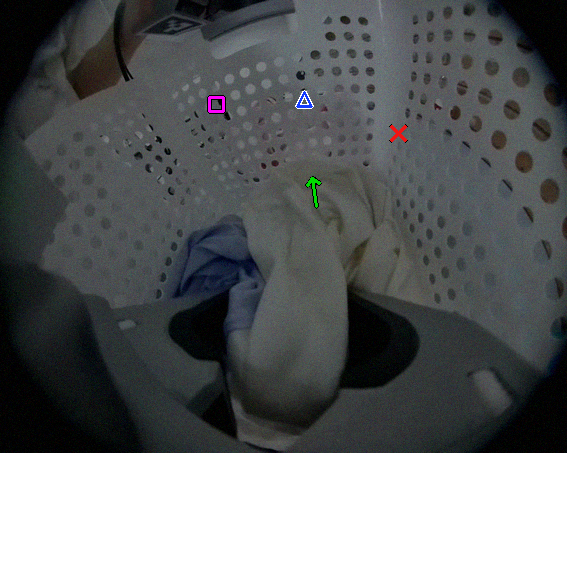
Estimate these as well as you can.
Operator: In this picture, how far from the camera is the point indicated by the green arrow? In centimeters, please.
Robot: 11.3cm
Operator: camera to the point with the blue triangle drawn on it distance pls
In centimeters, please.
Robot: 9.6cm
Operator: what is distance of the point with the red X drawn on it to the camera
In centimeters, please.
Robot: 9.3cm
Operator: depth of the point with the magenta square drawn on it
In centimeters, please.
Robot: 9.7cm
